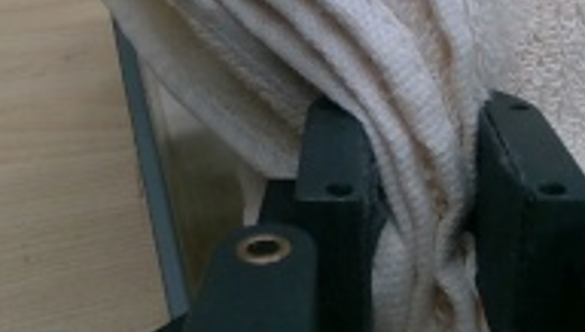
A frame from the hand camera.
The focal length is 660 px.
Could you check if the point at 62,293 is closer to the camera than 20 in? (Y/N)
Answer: Y
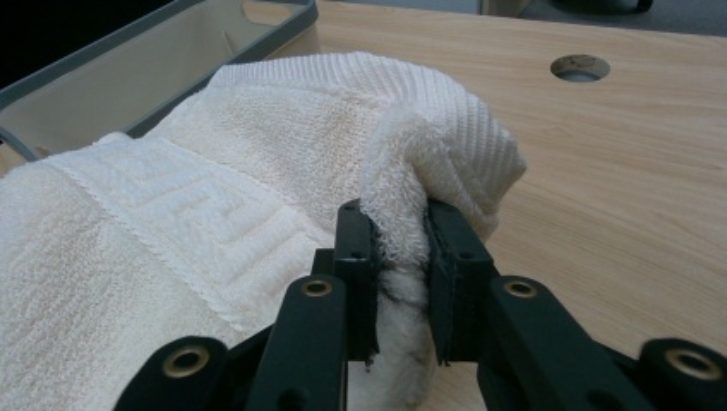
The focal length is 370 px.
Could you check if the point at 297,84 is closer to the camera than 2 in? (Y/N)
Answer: N
